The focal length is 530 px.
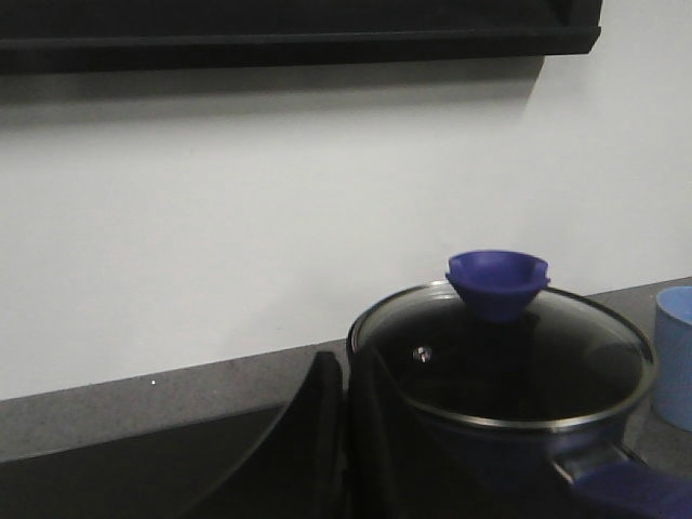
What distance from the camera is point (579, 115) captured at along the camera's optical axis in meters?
0.603

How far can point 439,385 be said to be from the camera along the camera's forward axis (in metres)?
0.283

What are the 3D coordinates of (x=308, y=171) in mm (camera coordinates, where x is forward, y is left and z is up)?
(528, 38, 66)

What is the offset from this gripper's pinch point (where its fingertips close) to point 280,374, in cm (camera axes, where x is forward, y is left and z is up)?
(42.6, 6.7, -10.6)

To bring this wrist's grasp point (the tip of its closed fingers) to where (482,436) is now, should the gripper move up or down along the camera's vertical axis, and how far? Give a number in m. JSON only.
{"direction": "down", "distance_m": 0.059}

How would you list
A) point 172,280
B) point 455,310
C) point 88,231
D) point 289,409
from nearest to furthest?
1. point 289,409
2. point 455,310
3. point 88,231
4. point 172,280

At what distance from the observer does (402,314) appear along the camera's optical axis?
0.360 m

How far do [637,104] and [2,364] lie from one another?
0.720 meters

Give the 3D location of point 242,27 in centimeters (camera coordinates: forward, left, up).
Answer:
(41.7, 8.1, 16.4)

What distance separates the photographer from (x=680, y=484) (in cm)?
20.6

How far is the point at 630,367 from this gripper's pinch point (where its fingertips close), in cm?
22.9

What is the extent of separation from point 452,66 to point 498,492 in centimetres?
40.7

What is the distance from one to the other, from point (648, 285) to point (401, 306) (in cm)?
50.6

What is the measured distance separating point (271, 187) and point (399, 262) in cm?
16.9

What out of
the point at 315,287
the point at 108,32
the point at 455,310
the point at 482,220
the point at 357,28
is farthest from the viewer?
the point at 482,220

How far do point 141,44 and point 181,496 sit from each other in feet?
1.094

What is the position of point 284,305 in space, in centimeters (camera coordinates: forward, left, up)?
(56.9, 6.6, -7.2)

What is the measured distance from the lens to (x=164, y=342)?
543 mm

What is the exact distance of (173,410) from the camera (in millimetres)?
496

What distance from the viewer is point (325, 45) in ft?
1.406

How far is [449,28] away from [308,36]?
12.9 centimetres

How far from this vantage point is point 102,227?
1.585 ft

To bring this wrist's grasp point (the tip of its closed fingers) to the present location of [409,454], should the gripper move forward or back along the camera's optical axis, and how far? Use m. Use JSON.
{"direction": "back", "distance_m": 0.042}

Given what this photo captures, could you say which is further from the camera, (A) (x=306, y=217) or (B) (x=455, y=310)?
(A) (x=306, y=217)

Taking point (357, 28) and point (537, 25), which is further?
point (537, 25)

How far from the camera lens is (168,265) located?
51.4cm

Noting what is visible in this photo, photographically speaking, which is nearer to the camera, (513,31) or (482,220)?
(513,31)
